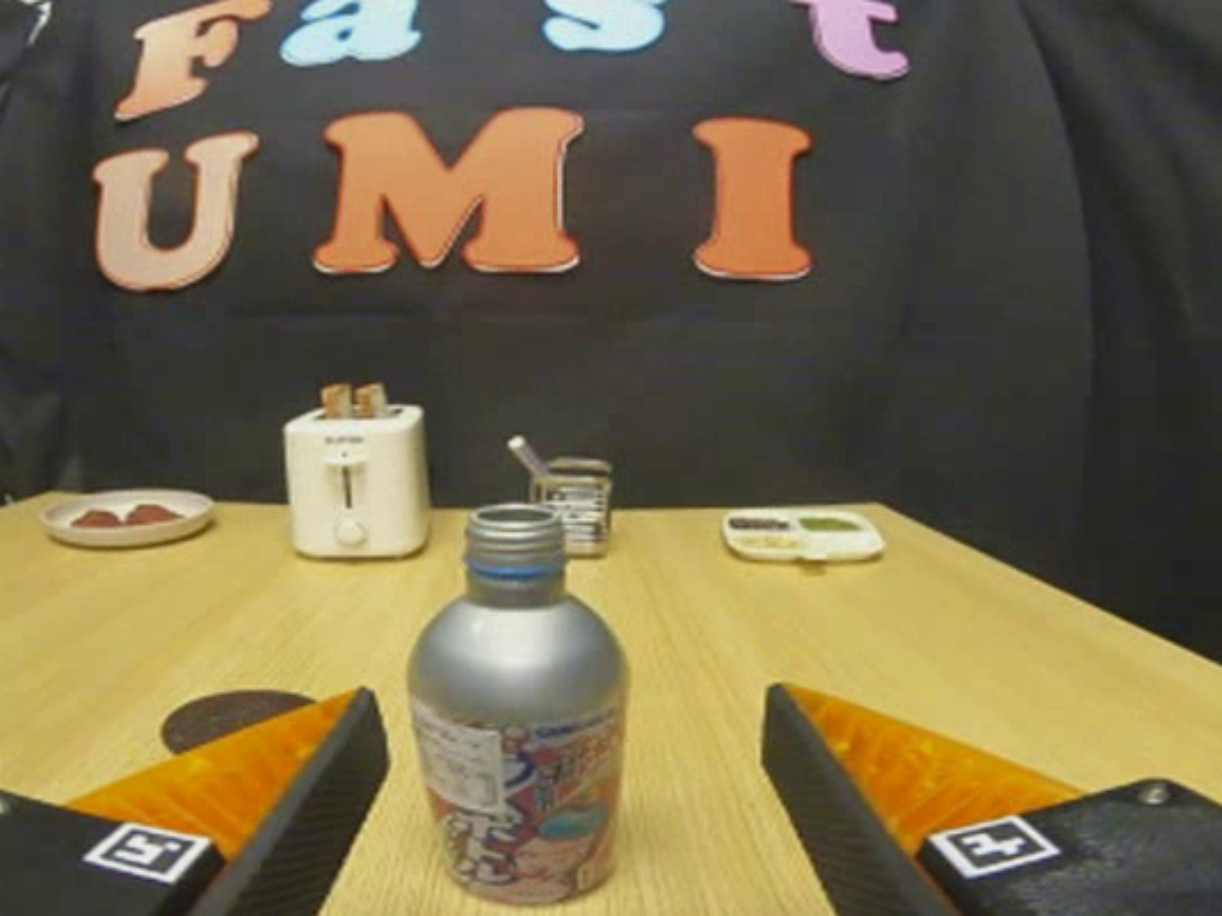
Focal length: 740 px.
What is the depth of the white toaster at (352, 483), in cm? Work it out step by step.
Physical size: about 14.1 cm
Edges: (286, 487), (425, 479)
Apparent size = sqrt((425 - 286)^2 + (487 - 479)^2) = 139 px
Distance = focal length * physical size / apparent size = 740 * 14.1 / 139 = 75.1 cm
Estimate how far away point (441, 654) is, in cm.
20.8
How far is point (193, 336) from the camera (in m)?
1.022
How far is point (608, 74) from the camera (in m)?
0.941
